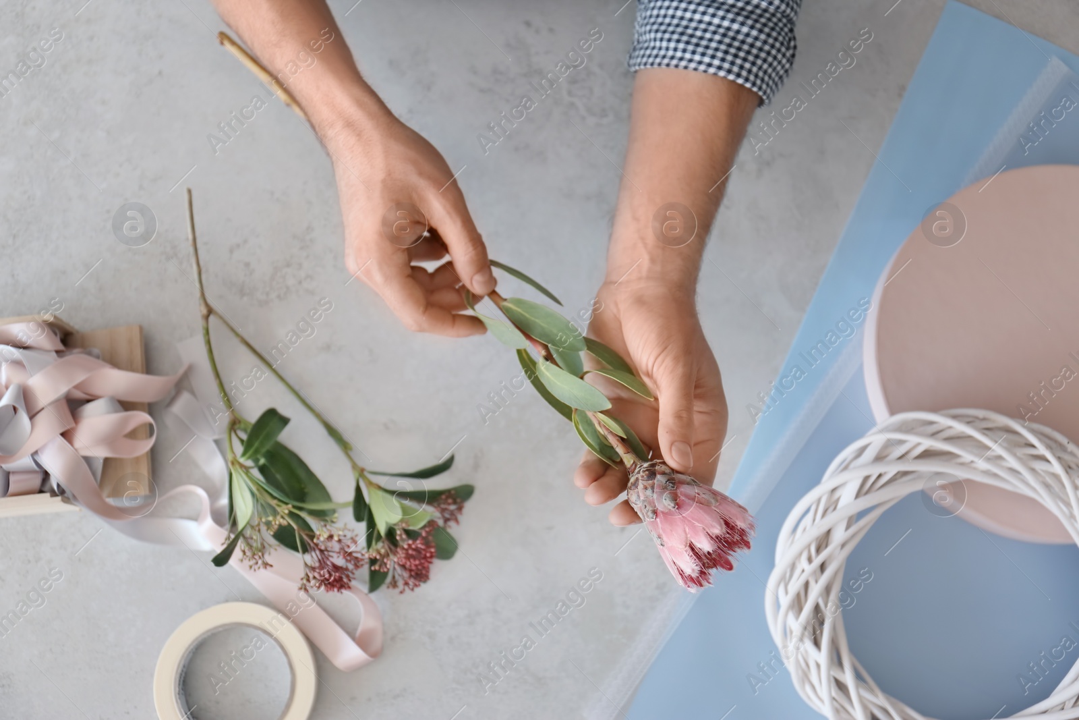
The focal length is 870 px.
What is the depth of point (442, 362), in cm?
77.2
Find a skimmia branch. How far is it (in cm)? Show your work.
Pixel: (307, 500)
Edge pixels: (187, 199), (420, 584)
Size in pixels = sqrt((420 - 187)**2 + (584 - 199)**2) = 450 px
Physical size ~ 35.0 cm
Distance from the camera = focal length * physical size / size in pixels = 870 * 35.0 / 450 = 67.7 cm
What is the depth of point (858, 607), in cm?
69.1
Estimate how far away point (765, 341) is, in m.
0.782
